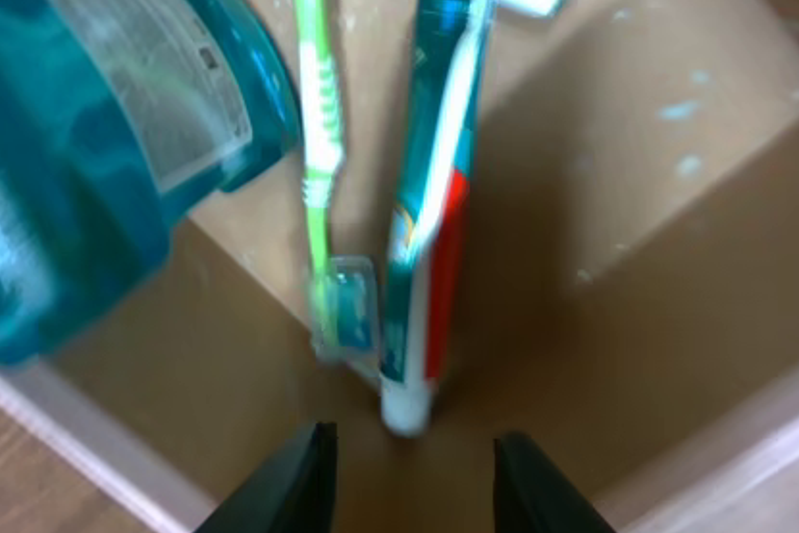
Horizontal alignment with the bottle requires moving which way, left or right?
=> left
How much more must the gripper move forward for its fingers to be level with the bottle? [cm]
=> 2.0
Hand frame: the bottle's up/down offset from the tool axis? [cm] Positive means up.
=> 5.1
